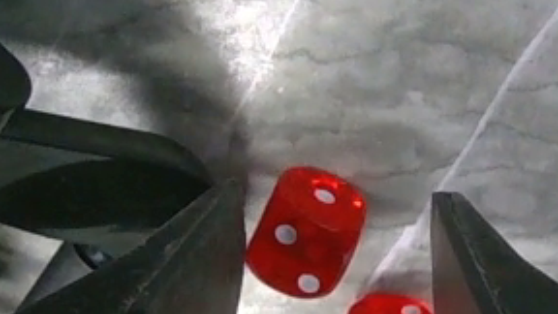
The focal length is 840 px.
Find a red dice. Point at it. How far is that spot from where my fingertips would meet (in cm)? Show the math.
Where the fingertips would meet: at (333, 206), depth ≈ 14.9 cm
Red dice: at (307, 231), depth ≈ 15.2 cm
Forward = object depth − fingertip depth = 15.2 − 14.9 = 0.3 cm
Right of the fingertips ≈ -0.5 cm
Down from the fingertips ≈ 0.5 cm
Total distance = √(forward² + right² + down²) = √(0.3² + (-0.5)² + 0.5²) = 0.8 cm
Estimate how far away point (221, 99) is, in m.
0.16
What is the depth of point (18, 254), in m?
0.18
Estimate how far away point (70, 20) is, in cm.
15.4
